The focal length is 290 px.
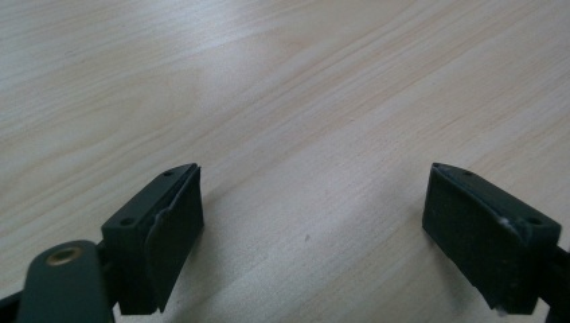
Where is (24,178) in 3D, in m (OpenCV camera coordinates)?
(-0.106, 0.007, 0.118)

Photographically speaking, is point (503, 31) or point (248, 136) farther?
point (503, 31)

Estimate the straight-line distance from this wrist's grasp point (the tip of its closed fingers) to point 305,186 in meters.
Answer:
0.006

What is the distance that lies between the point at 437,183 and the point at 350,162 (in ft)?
0.135

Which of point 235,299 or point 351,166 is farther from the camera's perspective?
point 351,166

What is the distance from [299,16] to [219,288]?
143 mm

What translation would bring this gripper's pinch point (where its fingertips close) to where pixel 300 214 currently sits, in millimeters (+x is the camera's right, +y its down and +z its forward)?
(-4, 13, 0)

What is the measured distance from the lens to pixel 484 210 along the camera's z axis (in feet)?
0.227

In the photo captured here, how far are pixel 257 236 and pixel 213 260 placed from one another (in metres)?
0.018

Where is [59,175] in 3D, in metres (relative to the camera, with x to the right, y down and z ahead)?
(-0.092, 0.006, 0.119)

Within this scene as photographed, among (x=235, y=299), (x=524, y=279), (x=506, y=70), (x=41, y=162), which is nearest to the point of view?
(x=524, y=279)

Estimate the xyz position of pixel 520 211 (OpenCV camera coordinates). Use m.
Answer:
(0.053, 0.011, 0.065)

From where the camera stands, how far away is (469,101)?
138 millimetres

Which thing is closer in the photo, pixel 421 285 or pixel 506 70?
pixel 421 285

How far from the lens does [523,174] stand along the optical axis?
0.402 ft

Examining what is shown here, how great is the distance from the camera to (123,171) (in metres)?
0.120

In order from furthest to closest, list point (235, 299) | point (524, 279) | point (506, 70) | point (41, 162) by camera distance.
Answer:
point (506, 70) > point (41, 162) > point (235, 299) > point (524, 279)

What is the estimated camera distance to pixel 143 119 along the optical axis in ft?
0.430

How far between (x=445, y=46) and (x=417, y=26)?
0.77 inches

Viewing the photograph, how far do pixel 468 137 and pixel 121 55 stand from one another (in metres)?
0.172

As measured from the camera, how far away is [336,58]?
0.149 meters

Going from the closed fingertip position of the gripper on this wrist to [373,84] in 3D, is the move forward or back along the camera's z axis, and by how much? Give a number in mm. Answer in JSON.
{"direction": "forward", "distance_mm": 28}

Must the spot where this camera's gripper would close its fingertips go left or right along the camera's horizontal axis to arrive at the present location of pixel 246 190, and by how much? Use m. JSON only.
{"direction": "left", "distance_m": 0.025}

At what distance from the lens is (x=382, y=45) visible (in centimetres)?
15.4

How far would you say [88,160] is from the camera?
0.399 ft

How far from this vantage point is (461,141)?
0.421ft
